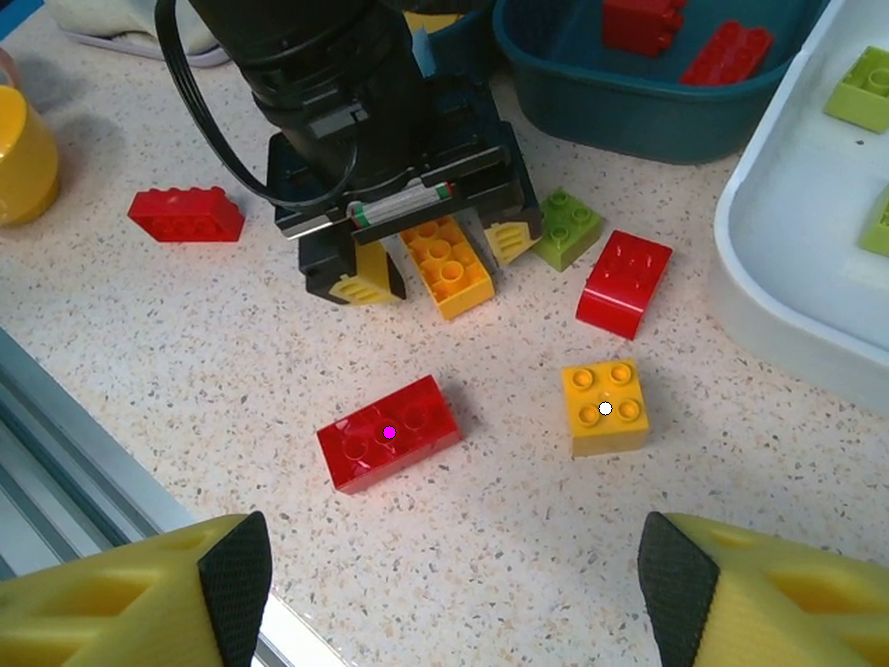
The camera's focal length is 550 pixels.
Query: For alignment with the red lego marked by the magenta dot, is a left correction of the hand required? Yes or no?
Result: Yes
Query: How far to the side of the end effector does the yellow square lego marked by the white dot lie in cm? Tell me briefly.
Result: For the yellow square lego marked by the white dot: 6.4 centimetres to the right.
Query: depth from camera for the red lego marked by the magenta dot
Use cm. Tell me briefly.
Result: It's roughly 25.9 centimetres from the lens.
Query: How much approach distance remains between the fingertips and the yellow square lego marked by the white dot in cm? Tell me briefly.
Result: About 12.3 centimetres.
